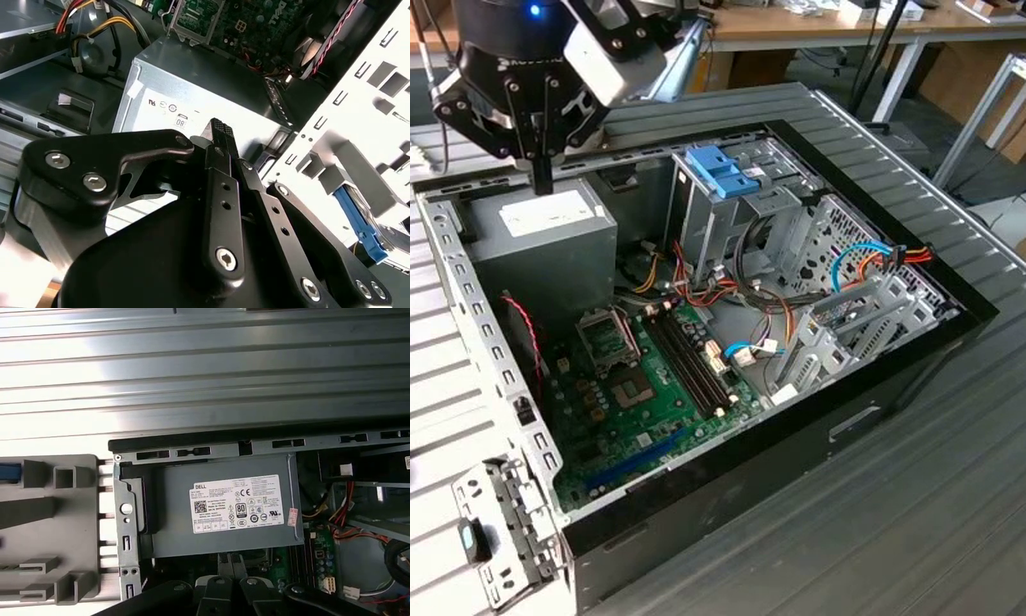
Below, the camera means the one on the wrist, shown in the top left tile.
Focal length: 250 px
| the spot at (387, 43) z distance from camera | 0.158 metres. |
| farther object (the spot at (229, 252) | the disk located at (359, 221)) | The disk located at (359, 221). |
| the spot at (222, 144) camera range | 0.139 metres. |
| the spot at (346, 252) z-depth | 0.091 metres. |
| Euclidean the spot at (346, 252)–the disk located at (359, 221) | 0.290 metres. |
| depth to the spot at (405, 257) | 0.302 metres. |
